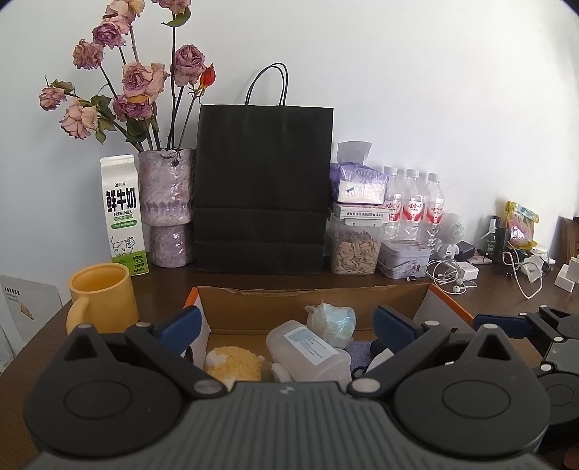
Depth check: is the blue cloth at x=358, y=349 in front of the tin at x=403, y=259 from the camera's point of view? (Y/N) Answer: Y
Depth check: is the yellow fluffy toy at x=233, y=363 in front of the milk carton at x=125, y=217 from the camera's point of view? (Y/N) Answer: Y
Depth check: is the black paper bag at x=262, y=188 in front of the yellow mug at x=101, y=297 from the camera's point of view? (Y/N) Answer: N
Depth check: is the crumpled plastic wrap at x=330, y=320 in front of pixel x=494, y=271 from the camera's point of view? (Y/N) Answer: Y
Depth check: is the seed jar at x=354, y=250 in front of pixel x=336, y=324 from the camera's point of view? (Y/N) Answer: N
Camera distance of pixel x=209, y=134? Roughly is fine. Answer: About 18 in from the camera.
